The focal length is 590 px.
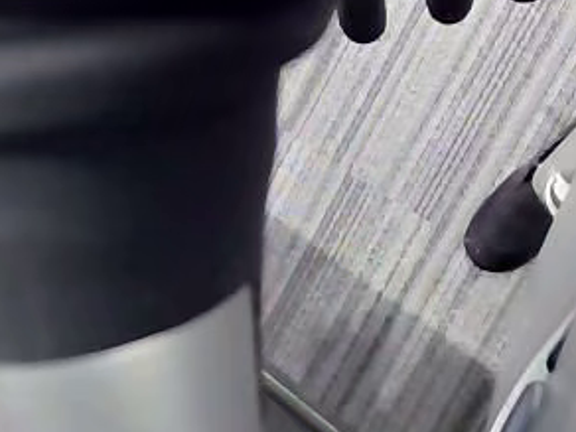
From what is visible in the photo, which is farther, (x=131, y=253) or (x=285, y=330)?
(x=285, y=330)

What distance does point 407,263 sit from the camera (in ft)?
2.06

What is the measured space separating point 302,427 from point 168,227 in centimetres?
36.0

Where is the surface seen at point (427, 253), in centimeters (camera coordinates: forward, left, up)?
(61.6, -14.5, -3.9)

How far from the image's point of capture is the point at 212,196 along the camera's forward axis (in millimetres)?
67

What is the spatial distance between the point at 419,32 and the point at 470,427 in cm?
40.6

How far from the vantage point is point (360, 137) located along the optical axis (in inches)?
25.32

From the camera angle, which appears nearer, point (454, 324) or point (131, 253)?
point (131, 253)

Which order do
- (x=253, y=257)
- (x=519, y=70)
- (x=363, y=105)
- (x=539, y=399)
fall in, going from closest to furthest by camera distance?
(x=253, y=257) < (x=539, y=399) < (x=519, y=70) < (x=363, y=105)

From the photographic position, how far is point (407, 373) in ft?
2.08

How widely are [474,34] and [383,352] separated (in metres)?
0.35

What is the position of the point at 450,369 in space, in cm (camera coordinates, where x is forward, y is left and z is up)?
(61.2, -16.7, -15.6)

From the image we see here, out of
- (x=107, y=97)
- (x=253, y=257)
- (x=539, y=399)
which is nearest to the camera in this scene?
(x=107, y=97)

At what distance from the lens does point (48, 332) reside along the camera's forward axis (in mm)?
63

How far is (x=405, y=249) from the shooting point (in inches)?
24.70

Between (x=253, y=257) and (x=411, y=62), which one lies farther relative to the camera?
(x=411, y=62)

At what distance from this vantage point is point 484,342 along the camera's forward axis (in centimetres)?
59.3

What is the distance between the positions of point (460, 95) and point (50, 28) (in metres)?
0.58

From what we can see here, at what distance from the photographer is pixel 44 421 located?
0.07 m

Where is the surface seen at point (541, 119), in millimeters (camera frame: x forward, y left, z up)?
(547, -247, 93)

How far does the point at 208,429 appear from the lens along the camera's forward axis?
0.08m

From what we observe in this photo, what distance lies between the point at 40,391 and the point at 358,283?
0.60m

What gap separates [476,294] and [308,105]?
10.84 inches
